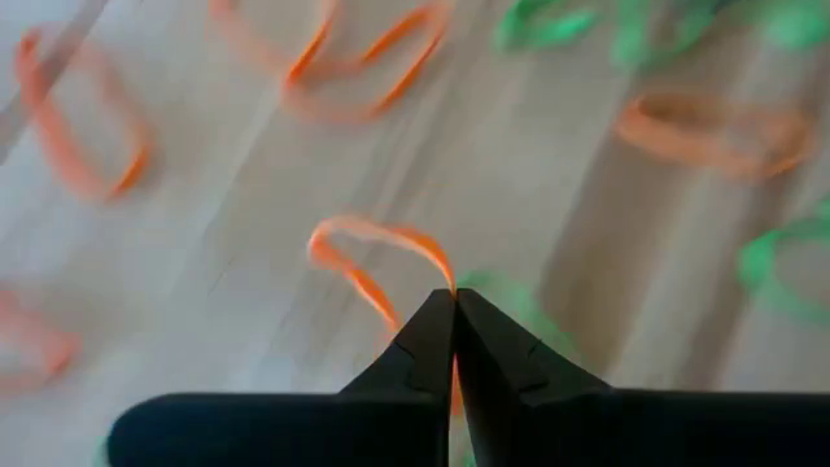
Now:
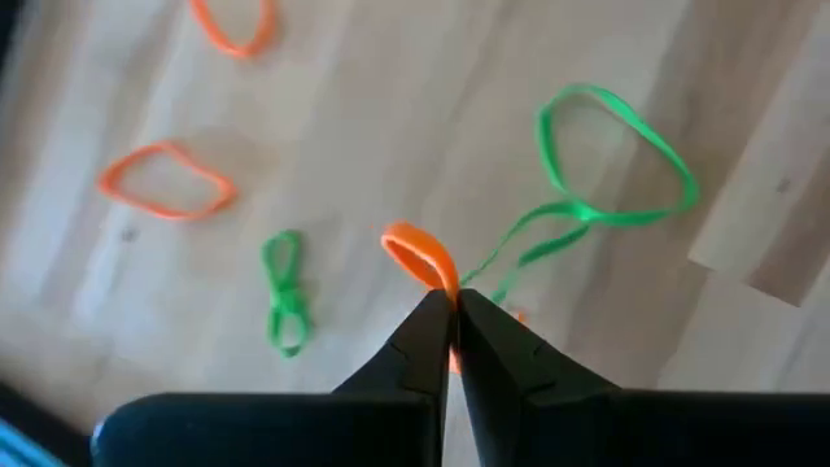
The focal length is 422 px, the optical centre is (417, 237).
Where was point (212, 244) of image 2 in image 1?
[28, 424]
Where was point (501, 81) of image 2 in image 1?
[403, 255]
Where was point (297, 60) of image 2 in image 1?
[176, 206]
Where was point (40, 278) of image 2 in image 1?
out of view
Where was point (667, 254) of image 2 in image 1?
hidden
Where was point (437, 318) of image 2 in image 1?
on the gripper
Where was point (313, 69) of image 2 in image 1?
[194, 218]
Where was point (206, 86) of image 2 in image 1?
[51, 221]
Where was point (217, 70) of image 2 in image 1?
[68, 204]
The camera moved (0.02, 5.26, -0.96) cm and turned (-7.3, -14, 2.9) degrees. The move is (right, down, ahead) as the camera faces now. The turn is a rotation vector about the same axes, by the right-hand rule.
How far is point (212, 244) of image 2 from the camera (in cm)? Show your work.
Match in image 1: (28, 424)
Lens distortion: small
Corrected for the turn = (28, 424) rotated by (7.3, 14, -2.9) degrees = (204, 352)
Parallax in y = 352 - 244 = 108 px
Pixels from centre = 352 - 237 = 115 px
Depth = (focal length * move down - pixels from centre * move ahead) / parallax = (422 * 5.26 - 115 * (-0.96)) / 108 = (2219.72 - (-110.4)) / 108 = 2330.12 / 108 = 21.6 cm
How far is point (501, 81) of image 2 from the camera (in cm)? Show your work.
Match in image 1: (403, 255)
Lens distortion: small
Corrected for the turn = (403, 255) rotated by (7.3, 14, -2.9) degrees = (507, 199)
Parallax in y = 199 - 81 = 118 px
Pixels from centre = 199 - 237 = -38 px
Depth = (focal length * move down - pixels from centre * move ahead) / parallax = (422 * 5.26 - (-38) * (-0.96)) / 118 = (2219.72 - 36.48) / 118 = 2183.24 / 118 = 18.5 cm
